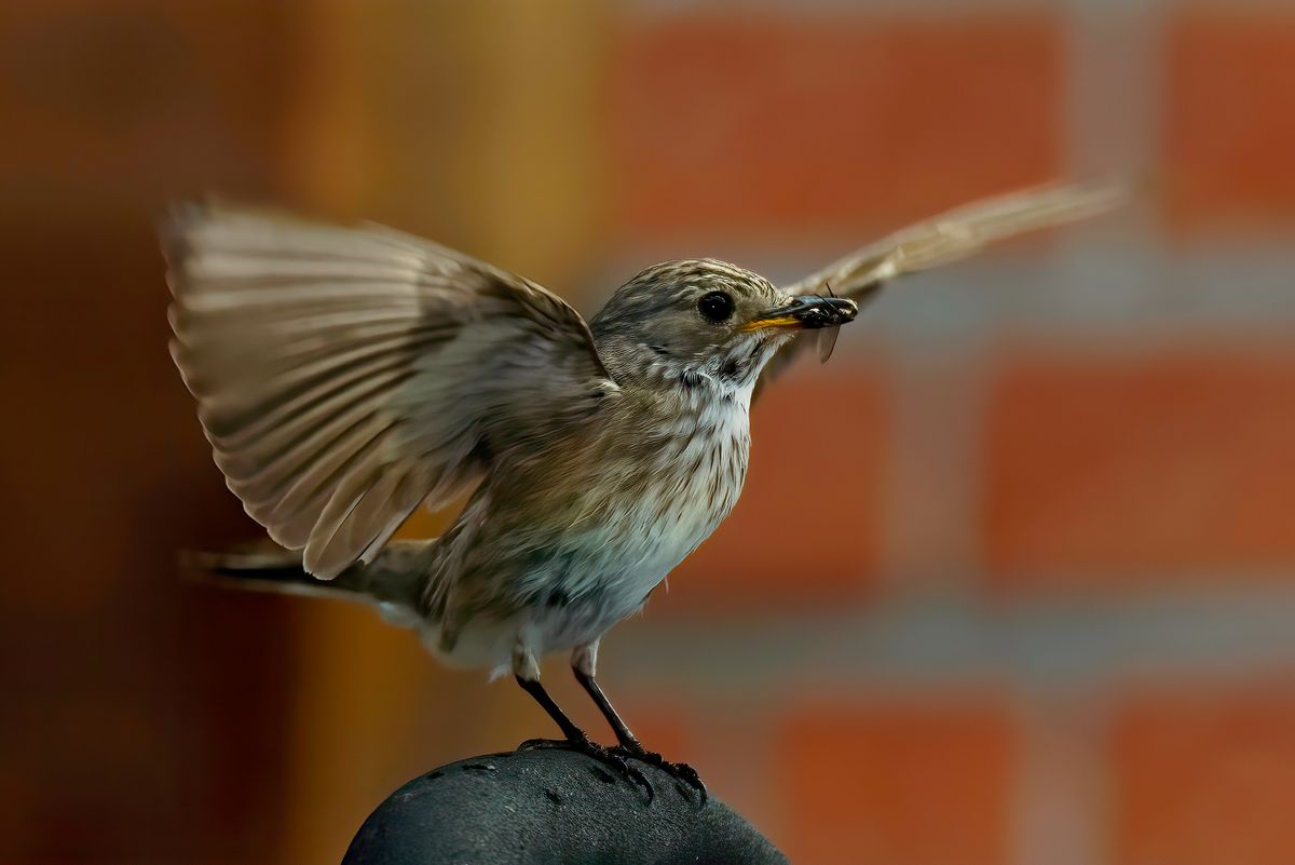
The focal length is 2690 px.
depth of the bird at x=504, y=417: 47 centimetres
